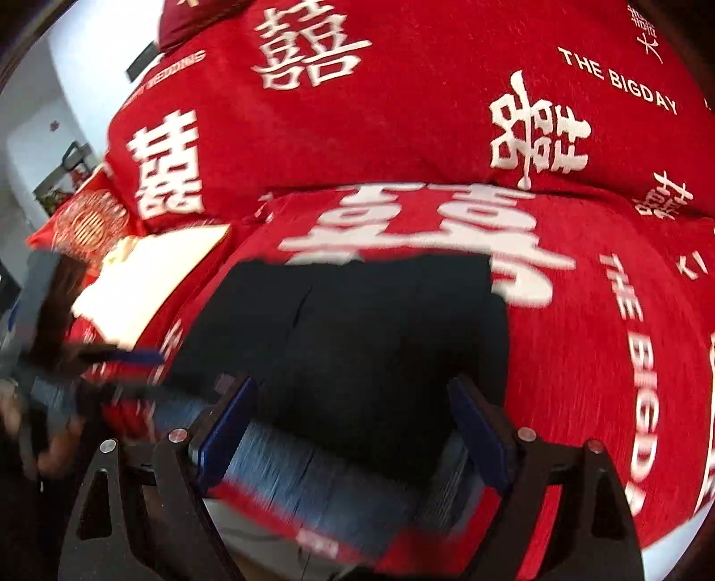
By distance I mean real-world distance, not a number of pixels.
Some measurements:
straight-line distance pixel (533, 320) to pixel (131, 222): 107.4 cm.
pixel (300, 354) or pixel (242, 297) farther away: Pixel (242, 297).
depth diff pixel (186, 186) - pixel (208, 455): 52.7 cm.
pixel (533, 320) observed depth: 20.1 cm.
camera range to pixel (561, 299): 20.5 cm.
depth of pixel (131, 222): 69.3 cm.
